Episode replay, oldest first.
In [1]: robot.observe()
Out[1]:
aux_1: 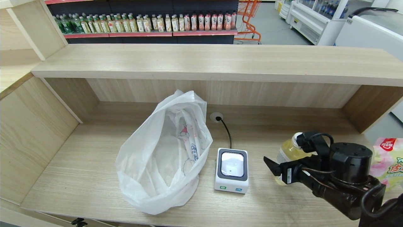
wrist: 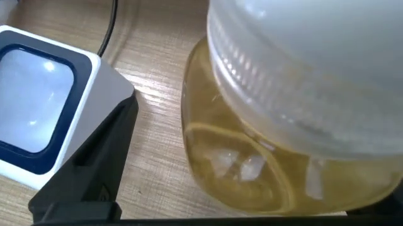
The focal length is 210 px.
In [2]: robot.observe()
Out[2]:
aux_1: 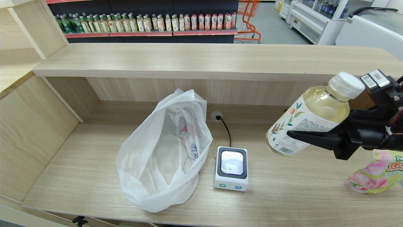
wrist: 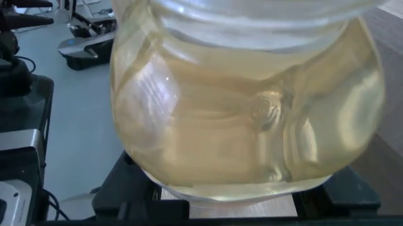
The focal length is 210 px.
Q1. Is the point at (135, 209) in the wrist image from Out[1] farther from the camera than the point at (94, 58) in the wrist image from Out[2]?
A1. no

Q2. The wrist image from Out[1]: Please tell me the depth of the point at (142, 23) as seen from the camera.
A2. approximately 21.9 cm

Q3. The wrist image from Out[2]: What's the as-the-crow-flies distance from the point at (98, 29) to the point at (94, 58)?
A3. approximately 26.1 cm

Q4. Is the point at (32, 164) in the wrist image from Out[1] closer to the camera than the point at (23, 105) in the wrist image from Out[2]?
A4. yes

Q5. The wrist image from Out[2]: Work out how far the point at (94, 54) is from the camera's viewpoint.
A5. approximately 161.8 cm

